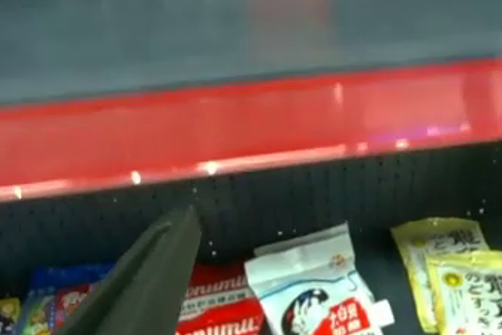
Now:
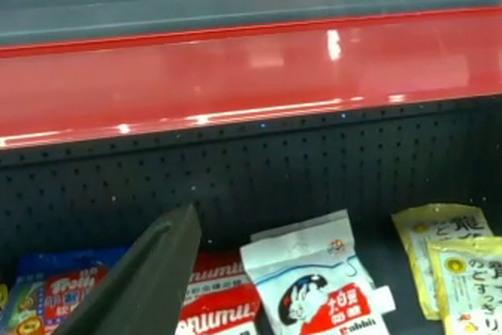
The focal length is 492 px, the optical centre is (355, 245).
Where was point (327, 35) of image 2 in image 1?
[335, 89]
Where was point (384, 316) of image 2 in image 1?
[383, 329]
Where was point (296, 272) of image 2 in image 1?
[298, 287]
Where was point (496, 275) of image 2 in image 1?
[492, 289]
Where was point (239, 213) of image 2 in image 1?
[243, 227]
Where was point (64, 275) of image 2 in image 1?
[74, 289]
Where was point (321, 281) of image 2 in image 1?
[323, 296]
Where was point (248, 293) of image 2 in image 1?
[252, 307]
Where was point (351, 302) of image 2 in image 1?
[352, 316]
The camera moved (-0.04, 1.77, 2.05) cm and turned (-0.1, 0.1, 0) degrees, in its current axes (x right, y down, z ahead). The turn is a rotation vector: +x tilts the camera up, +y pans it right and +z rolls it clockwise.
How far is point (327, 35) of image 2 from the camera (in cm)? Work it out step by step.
In image 1: (335, 89)
Lens distortion: small
Without the rotation = (335, 89) rotated by (0.1, -0.1, 0) degrees = (334, 88)
Parallax in y = 88 − 35 = 53 px
Pixels from centre = 88 − 245 = -157 px
Depth = (focal length × move down − pixels from centre × move ahead) ÷ parallax = (492 × 1.77 − (-157) × 2.05) ÷ 53 = (870.84 − (-321.85)) ÷ 53 = 1192.69 ÷ 53 = 22.5 cm
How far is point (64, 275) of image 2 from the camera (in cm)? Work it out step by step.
In image 1: (74, 289)
Lens distortion: small
Without the rotation = (74, 289) rotated by (0.1, -0.1, 0) degrees = (73, 288)
Parallax in y = 288 − 275 = 13 px
Pixels from centre = 288 − 245 = 43 px
Depth = (focal length × move down − pixels from centre × move ahead) ÷ parallax = (492 × 1.77 − 43 × 2.05) ÷ 13 = (870.84 − 88.15) ÷ 13 = 782.69 ÷ 13 = 60.2 cm
